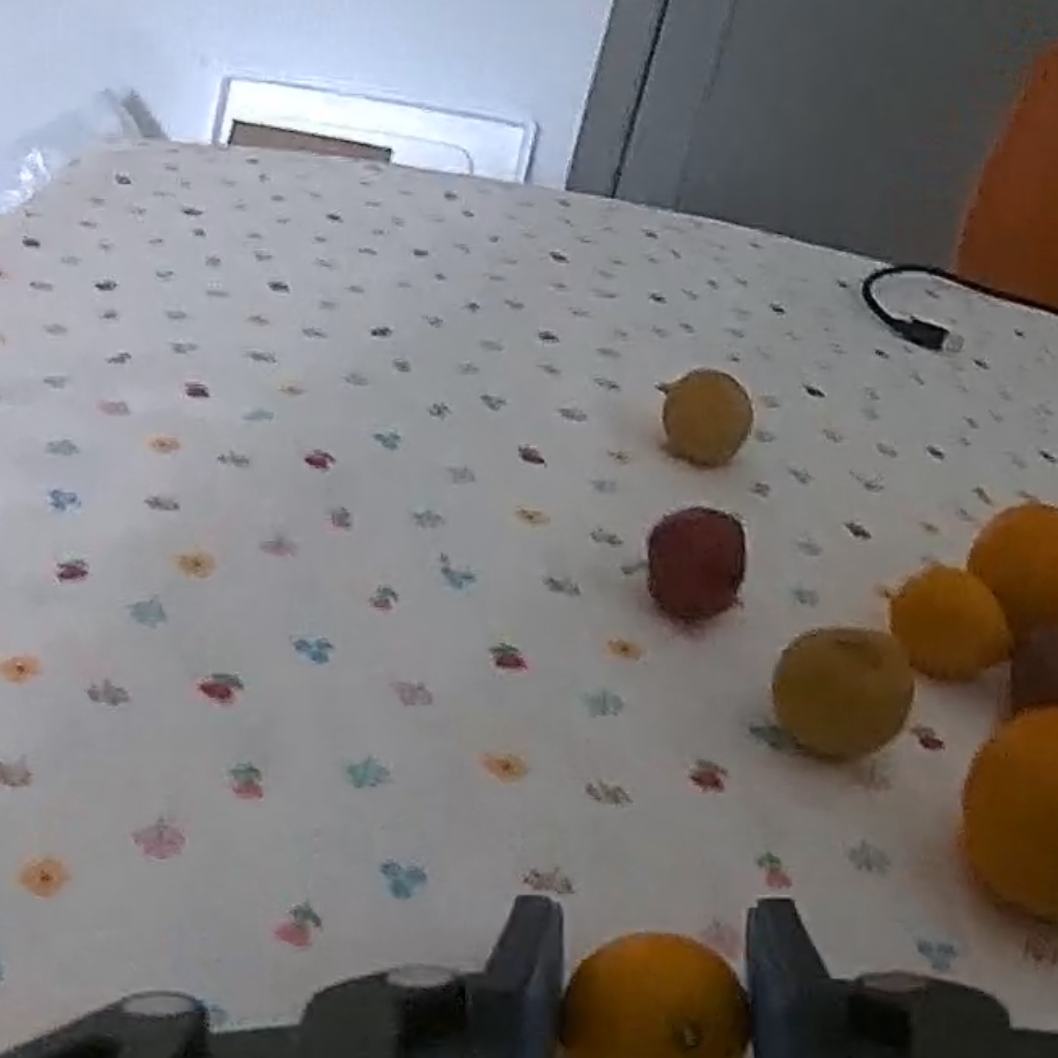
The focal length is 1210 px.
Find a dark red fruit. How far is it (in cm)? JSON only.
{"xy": [695, 562], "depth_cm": 24.9}
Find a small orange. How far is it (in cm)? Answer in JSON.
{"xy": [656, 1023], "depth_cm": 13.1}
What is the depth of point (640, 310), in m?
0.408
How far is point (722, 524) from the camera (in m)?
0.253
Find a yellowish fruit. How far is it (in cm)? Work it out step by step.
Pixel: (708, 414)
Edge pixels: (708, 370), (708, 469)
Size in pixels = 469 - 370 = 99 px
True size ≈ 2.6 cm
Depth = focal length * true size / size in pixels = 1210 * 2.6 / 99 = 31.8 cm
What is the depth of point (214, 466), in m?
0.254
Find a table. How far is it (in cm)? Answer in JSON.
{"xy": [60, 567], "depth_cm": 21.2}
